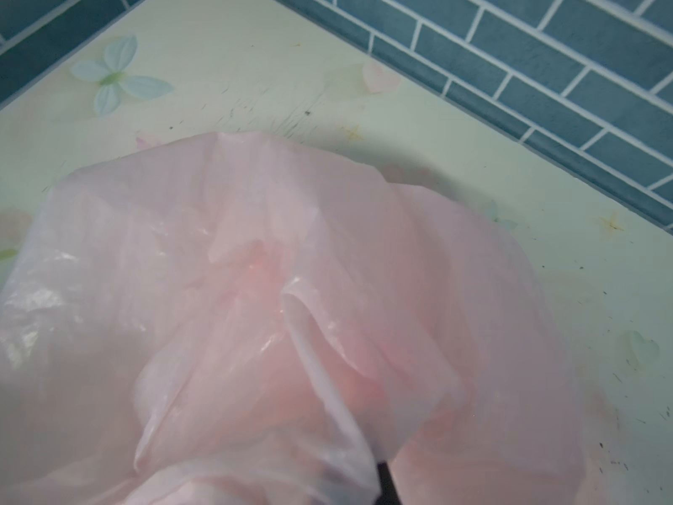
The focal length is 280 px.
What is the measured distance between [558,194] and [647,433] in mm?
256

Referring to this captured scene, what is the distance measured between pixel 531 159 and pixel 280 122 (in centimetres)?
32.4

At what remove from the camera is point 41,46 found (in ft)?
1.24

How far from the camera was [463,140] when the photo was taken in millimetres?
365

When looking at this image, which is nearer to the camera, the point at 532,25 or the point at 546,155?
the point at 532,25

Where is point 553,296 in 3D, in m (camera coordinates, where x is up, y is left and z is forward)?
(-0.046, -0.243, 0.304)

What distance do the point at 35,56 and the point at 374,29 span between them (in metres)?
0.43

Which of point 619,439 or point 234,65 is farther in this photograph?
point 234,65

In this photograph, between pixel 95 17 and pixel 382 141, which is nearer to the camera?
pixel 382 141

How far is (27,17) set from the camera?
359 millimetres

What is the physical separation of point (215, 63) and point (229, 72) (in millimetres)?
22

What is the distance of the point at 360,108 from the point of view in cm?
37.2

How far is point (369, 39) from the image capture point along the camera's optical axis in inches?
16.56

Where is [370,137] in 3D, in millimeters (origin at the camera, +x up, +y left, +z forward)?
(133, -44, 357)

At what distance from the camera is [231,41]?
394 mm

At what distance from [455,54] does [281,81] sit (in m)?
0.23

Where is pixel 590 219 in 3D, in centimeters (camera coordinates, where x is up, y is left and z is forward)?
(3.9, -31.6, 33.9)

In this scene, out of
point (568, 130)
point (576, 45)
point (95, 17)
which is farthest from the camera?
point (95, 17)

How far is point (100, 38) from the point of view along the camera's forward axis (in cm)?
38.0

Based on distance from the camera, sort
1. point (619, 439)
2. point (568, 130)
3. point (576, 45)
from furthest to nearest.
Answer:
point (568, 130)
point (576, 45)
point (619, 439)

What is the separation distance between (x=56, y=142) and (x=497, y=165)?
510 millimetres

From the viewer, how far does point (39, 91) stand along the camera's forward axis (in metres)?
0.35

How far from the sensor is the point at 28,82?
1.242 ft
